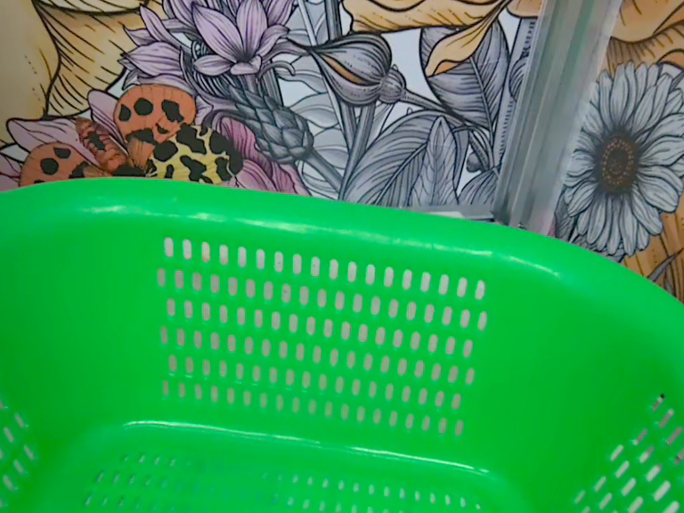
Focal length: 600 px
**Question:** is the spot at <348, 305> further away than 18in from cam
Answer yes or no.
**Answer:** no

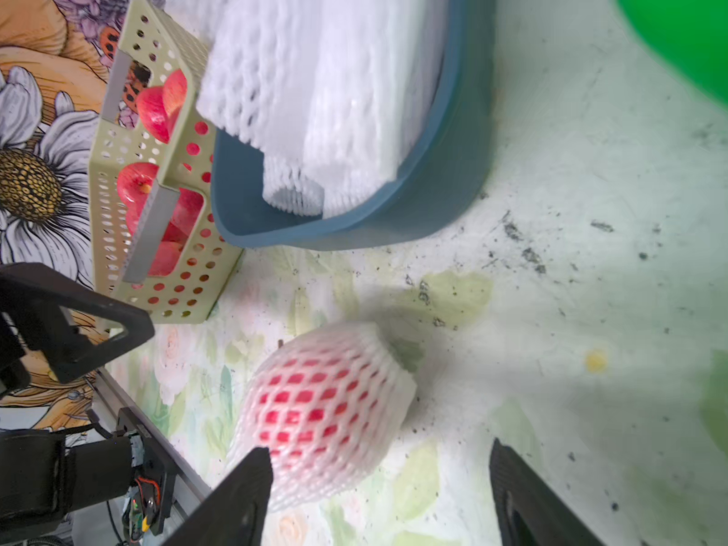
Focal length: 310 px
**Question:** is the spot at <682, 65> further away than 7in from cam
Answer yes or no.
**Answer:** no

